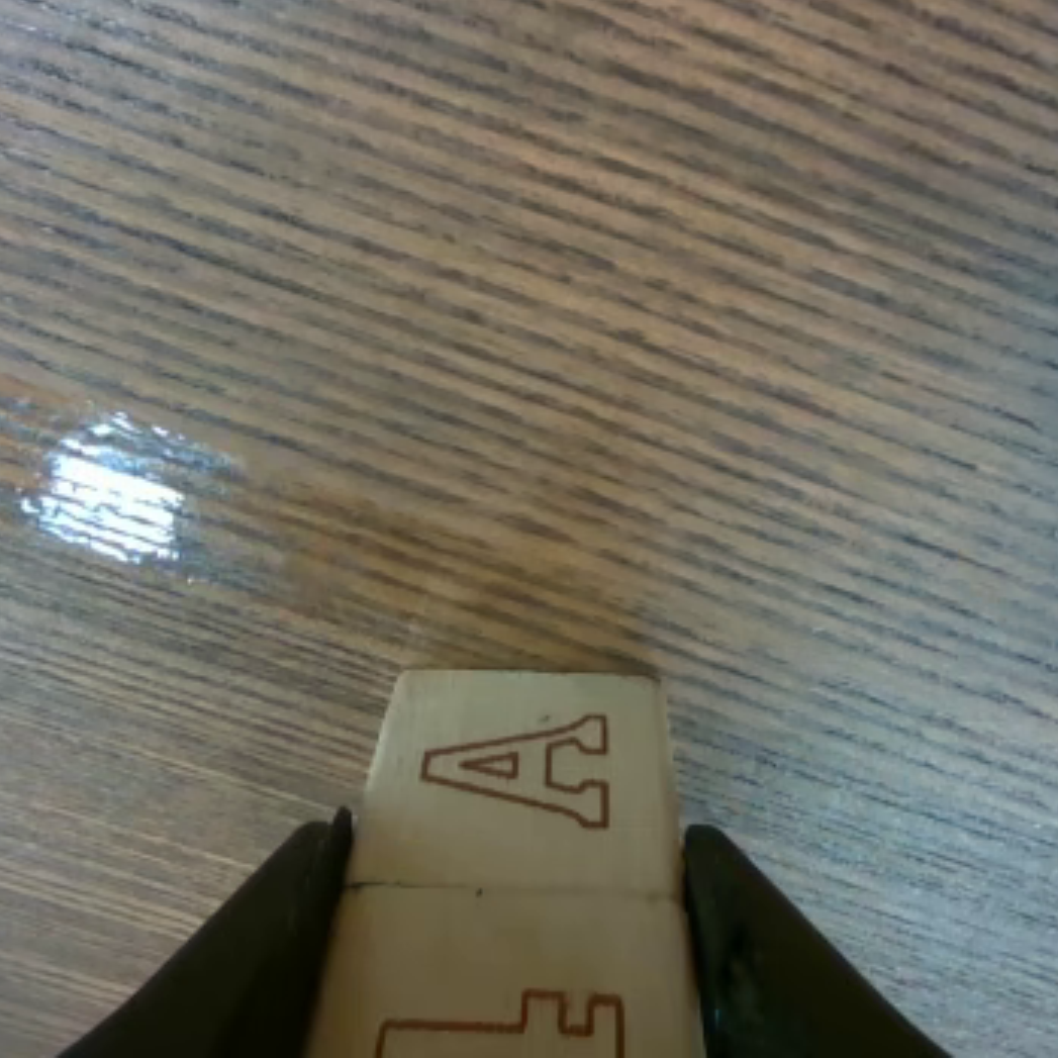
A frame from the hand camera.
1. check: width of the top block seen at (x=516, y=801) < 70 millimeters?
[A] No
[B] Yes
B
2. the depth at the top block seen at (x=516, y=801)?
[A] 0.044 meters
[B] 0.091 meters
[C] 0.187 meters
B
